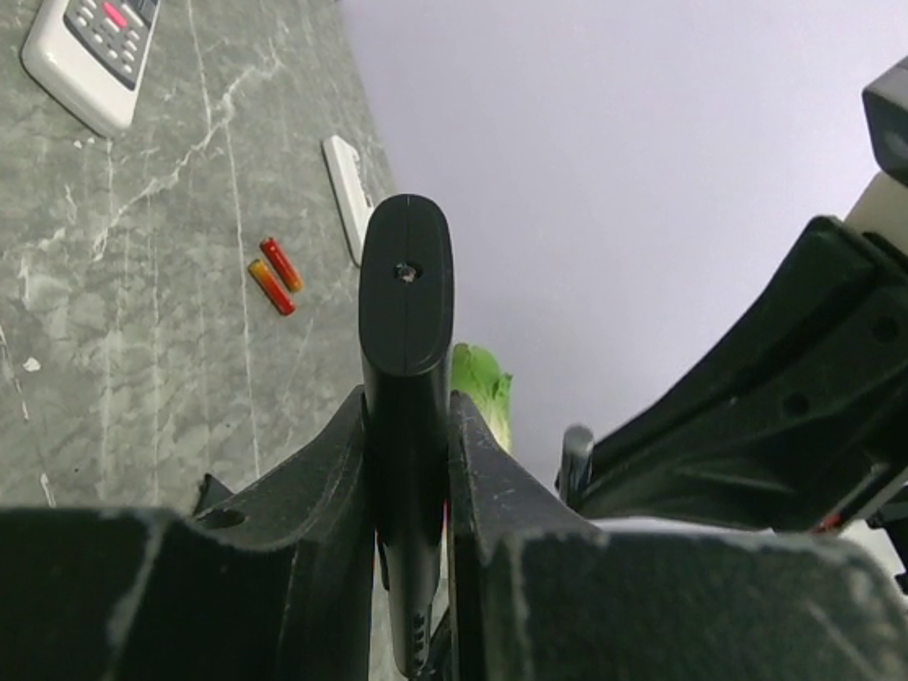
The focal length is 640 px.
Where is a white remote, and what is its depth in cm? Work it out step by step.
Location: (85, 51)
Endpoints: (40, 7), (147, 52)
Size in pixels = sqrt((147 - 40)^2 + (52 - 7)^2) = 116 px
Real size ≈ 5.9 cm
Depth = focal length * real size / size in pixels = 640 * 5.9 / 116 = 32.6 cm
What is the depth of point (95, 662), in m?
0.031
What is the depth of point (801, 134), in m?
0.736
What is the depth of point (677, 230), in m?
0.775
